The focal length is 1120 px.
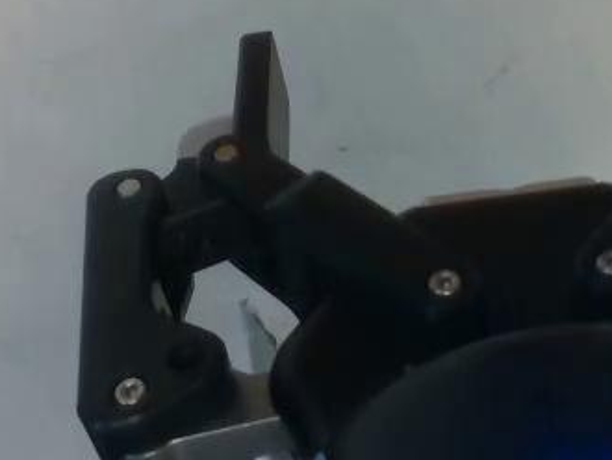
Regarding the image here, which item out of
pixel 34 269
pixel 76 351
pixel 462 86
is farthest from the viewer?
pixel 76 351

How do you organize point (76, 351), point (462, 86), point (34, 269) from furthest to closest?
point (76, 351)
point (34, 269)
point (462, 86)

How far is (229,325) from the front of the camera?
0.56 meters

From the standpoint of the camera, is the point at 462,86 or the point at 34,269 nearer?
the point at 462,86

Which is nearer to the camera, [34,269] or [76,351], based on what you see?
[34,269]

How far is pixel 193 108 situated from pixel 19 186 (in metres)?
0.09

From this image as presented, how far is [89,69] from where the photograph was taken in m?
0.46

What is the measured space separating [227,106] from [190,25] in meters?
0.04

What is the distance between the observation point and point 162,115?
1.566 feet

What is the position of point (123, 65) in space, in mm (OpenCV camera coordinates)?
(-75, -67, 461)

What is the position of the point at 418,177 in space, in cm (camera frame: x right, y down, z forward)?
(5.0, -2.4, 50.1)

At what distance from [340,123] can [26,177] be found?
13.9 centimetres

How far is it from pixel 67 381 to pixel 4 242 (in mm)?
96

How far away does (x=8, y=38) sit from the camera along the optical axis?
451 millimetres

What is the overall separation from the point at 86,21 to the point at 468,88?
0.16 m

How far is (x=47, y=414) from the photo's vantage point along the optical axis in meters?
0.60

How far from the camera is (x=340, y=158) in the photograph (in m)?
0.49

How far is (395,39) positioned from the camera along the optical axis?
45.4 cm

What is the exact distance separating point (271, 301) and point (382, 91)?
12.8cm

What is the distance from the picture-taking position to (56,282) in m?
0.54

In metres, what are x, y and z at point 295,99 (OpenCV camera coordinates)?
(-0.004, -0.055, 0.473)

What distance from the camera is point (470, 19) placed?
449mm
